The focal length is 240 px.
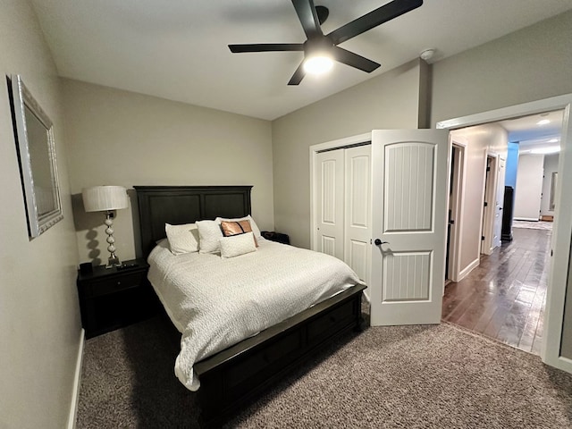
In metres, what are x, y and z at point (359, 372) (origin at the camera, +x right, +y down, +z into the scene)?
(0.57, 1.23, 1.86)

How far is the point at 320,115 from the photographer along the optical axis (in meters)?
3.38

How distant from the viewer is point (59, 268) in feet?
5.44

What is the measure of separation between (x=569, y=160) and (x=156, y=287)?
142 inches

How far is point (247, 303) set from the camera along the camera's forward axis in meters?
1.64

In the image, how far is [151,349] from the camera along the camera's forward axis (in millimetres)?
2162

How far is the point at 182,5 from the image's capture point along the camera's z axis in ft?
5.32

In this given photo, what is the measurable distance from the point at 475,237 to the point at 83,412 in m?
5.20

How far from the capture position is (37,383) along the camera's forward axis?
3.23 feet

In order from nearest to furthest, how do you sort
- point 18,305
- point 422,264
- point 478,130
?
point 18,305 → point 422,264 → point 478,130

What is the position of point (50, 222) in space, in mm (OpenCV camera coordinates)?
(-1428, 46, 1449)

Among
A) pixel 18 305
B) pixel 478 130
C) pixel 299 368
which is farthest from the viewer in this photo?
pixel 478 130

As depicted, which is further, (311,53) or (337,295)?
(337,295)

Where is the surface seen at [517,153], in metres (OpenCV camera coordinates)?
(6.13, -1.63, 6.34)

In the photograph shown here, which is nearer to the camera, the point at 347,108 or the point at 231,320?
the point at 231,320

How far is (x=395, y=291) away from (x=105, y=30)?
3442 mm

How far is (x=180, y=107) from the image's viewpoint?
329cm

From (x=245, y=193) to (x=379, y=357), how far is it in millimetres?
2812

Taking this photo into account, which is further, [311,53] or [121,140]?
[121,140]

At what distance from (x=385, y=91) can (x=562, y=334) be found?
2646 millimetres

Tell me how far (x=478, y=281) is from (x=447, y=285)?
20.1 inches

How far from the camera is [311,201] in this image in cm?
365

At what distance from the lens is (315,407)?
5.18 feet
